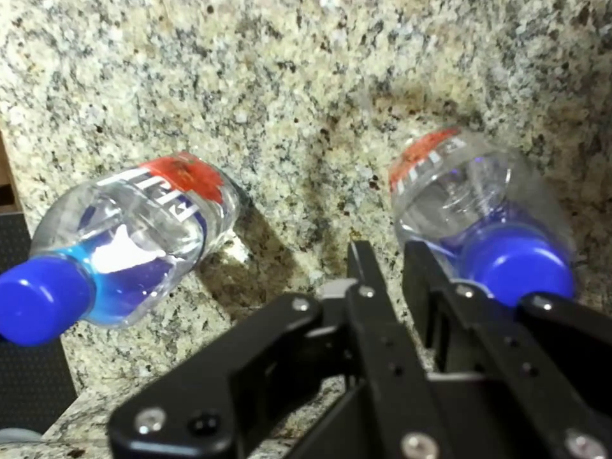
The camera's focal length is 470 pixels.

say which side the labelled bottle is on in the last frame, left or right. left
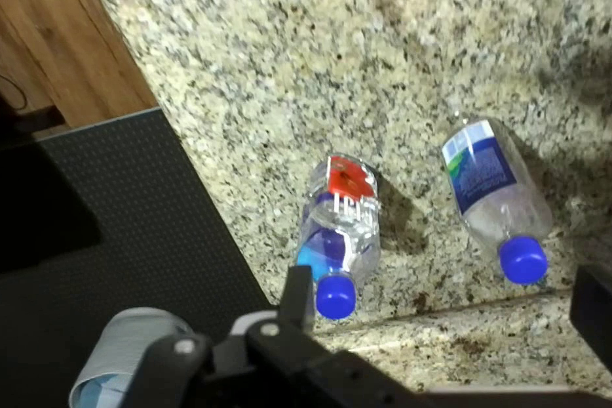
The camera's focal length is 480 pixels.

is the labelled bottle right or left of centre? right
